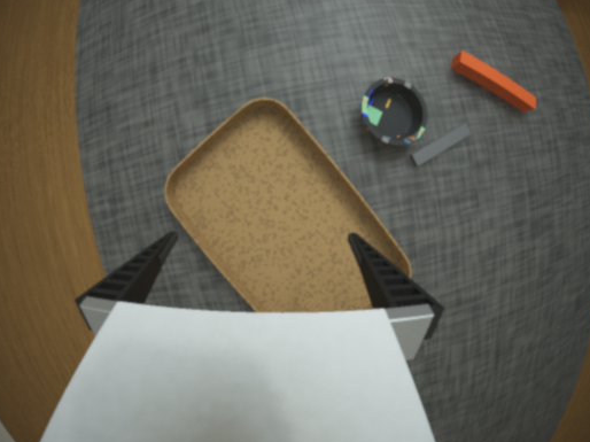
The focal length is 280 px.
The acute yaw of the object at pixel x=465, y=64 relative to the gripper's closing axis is 18 deg.
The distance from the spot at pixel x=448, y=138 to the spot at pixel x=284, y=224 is 0.156 m.
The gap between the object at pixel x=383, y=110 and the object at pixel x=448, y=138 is 0.011 m.
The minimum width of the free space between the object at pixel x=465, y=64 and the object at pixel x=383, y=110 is 0.057 m.
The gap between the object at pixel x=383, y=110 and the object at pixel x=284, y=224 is 0.036 m.
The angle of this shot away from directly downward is 8 deg.
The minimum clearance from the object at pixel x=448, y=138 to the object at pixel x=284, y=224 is 0.054 m.
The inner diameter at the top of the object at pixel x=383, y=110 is 0.046 m.
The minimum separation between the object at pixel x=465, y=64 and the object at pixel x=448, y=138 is 0.048 m.
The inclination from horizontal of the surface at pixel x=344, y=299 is 0 deg.
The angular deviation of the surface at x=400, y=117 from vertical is 90 deg.
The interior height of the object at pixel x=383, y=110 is 0.015 m.
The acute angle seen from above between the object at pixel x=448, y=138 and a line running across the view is 30 deg.
